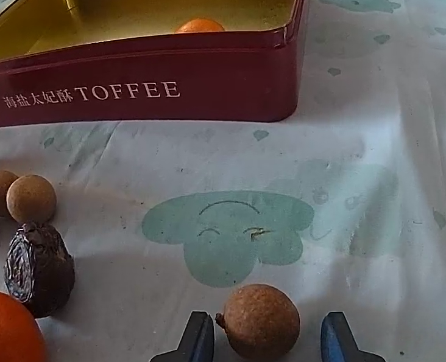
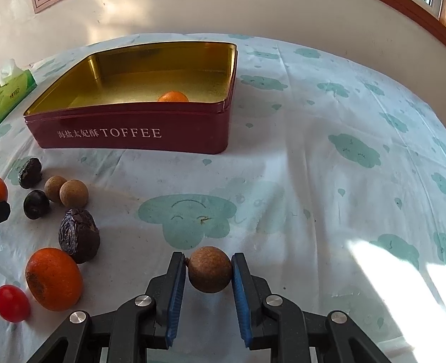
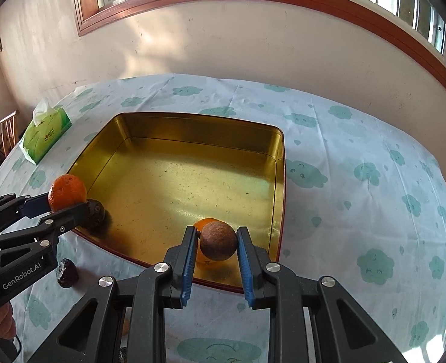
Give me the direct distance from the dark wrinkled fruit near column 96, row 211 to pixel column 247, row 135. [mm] Roughly 200 mm.
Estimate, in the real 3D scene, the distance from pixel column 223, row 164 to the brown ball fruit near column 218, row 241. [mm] Roughly 142 mm.
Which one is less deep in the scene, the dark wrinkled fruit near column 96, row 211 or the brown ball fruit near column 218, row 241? The brown ball fruit.
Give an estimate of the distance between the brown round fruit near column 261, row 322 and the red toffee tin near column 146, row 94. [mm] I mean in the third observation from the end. Roughly 129 mm.
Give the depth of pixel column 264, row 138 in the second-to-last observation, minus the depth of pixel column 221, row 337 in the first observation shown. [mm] 84 mm.
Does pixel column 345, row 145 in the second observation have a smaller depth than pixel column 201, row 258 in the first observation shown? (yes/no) No.
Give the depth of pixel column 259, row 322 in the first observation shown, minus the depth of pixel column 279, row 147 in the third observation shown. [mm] -98 mm.
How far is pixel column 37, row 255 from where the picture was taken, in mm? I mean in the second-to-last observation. Roughly 89 mm.
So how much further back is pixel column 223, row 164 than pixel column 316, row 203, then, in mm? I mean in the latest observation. Roughly 36 mm.
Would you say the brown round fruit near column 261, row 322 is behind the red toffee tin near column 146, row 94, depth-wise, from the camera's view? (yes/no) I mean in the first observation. No.
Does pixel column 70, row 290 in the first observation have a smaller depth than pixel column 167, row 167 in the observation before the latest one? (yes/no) Yes.
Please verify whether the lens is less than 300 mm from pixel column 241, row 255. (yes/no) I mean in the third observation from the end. Yes.
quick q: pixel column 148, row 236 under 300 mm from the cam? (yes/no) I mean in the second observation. Yes.
